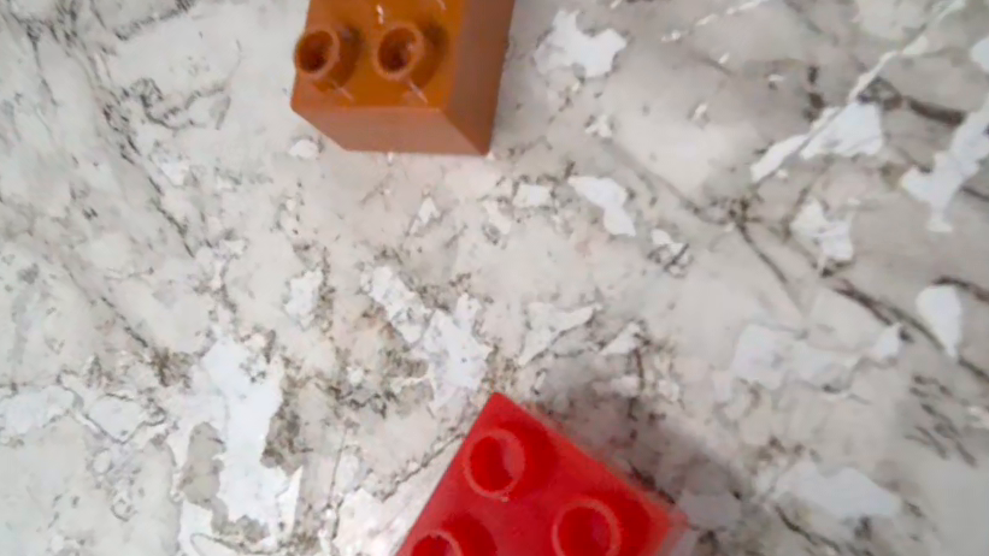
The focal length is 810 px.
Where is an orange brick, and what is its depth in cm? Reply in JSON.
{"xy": [401, 45], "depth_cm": 13.8}
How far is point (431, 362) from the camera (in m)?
0.149
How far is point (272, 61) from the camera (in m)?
0.175
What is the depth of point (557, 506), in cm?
11.8
